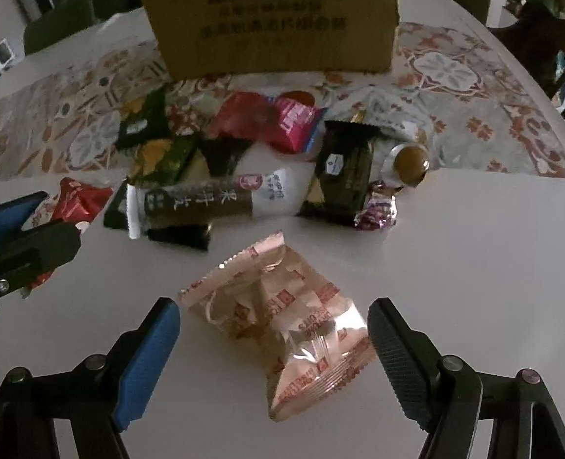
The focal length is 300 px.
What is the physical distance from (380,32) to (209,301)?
0.817 feet

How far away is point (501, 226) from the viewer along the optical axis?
6.40 inches

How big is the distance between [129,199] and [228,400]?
126 mm

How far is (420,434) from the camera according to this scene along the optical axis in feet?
0.370

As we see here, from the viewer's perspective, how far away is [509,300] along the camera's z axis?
5.47 inches

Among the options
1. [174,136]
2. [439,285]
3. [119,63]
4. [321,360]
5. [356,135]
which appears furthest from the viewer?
[119,63]

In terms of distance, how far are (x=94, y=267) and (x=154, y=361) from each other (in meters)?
0.130

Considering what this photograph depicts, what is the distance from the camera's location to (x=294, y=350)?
110mm

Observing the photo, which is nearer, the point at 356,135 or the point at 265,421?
the point at 265,421

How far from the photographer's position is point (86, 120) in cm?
28.2

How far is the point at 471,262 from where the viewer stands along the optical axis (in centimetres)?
15.5

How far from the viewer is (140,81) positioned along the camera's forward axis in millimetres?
307

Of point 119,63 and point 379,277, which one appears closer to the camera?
point 379,277

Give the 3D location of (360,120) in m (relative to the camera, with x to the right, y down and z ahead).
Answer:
(0.059, -0.081, 0.212)

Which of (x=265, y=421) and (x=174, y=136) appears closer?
(x=265, y=421)

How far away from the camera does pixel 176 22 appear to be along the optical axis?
0.732 ft

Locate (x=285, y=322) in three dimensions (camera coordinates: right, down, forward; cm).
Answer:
(0.1, 3.7, 11.6)

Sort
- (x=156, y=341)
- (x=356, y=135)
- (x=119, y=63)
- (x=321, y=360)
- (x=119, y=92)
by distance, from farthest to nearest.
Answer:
(x=119, y=63)
(x=119, y=92)
(x=356, y=135)
(x=321, y=360)
(x=156, y=341)

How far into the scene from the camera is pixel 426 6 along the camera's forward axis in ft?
1.229

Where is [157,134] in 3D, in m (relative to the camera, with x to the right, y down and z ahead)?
(-0.105, -0.080, 0.231)

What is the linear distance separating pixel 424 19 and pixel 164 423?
21.42 inches

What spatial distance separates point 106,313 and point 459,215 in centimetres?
23.3

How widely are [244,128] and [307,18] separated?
0.385 ft
